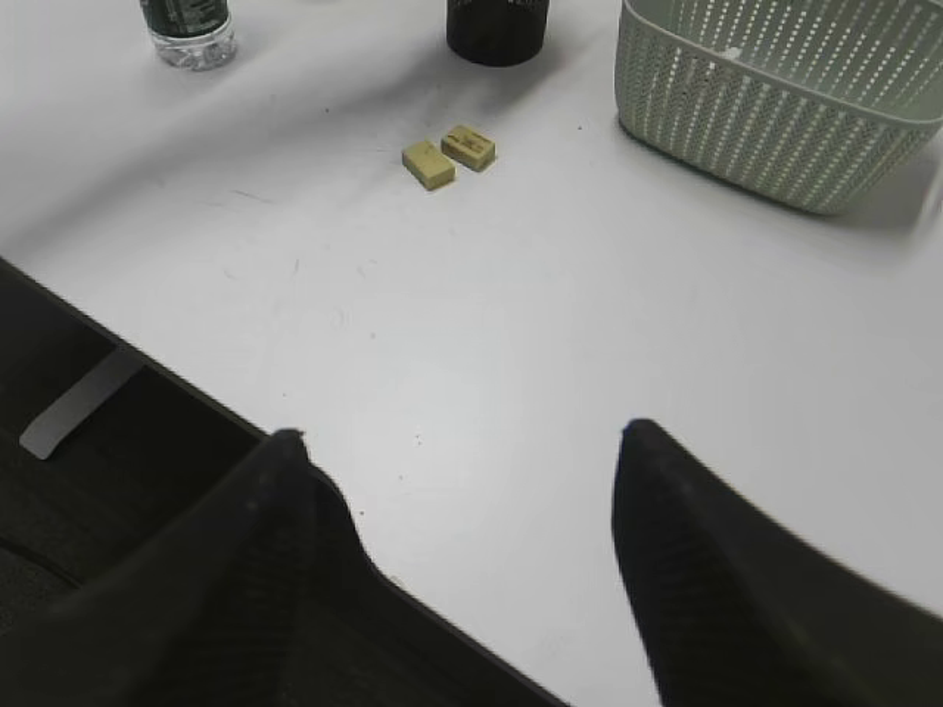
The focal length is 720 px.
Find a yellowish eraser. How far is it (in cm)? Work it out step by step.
Location: (423, 161)
Endpoints: (409, 145), (447, 183)
Apparent span = √((447 − 409)² + (183 − 145)²) = 54 px
Actual span ≈ 3.6 cm
Distance from the camera = focal length × actual span ÷ apparent span = 720 × 3.6 ÷ 54 = 48.0 cm
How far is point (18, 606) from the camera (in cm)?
101.4
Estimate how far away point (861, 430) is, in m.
0.382
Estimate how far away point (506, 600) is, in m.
0.325
